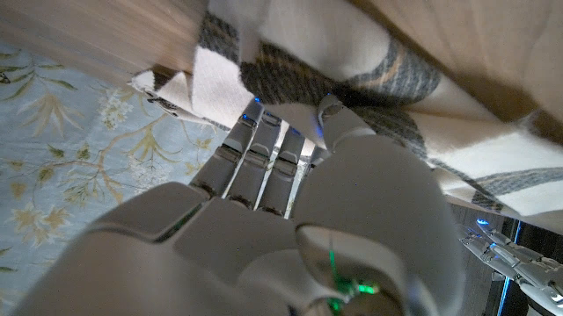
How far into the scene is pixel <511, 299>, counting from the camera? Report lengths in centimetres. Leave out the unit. 132.7
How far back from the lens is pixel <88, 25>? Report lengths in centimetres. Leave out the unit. 19.8
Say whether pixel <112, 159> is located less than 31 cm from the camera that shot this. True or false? false
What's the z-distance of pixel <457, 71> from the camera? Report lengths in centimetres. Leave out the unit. 10.3
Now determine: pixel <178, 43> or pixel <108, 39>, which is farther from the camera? pixel <108, 39>
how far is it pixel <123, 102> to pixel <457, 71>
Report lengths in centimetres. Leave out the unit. 70.8
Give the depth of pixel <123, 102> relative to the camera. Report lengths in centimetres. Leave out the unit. 54.5
